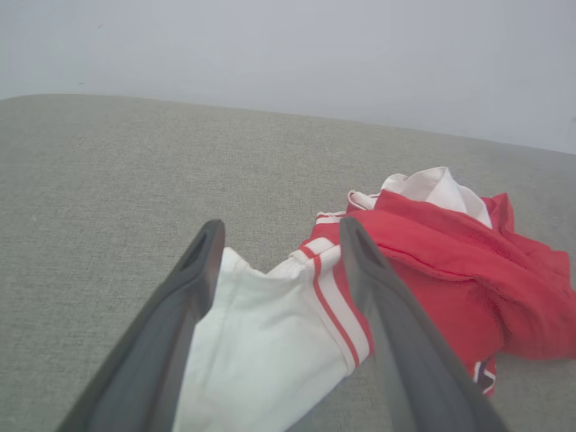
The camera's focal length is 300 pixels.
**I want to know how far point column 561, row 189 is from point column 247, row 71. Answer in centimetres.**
Just about 54.8 cm.

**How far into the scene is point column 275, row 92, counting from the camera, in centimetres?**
It's about 59.3 cm away.

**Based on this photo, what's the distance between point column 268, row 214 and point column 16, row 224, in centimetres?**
Close to 19.5 cm.

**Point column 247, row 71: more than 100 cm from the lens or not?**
No.

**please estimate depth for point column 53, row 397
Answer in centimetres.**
15.4 cm from the camera.

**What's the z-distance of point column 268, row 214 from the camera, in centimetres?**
Estimated at 26.0 cm.

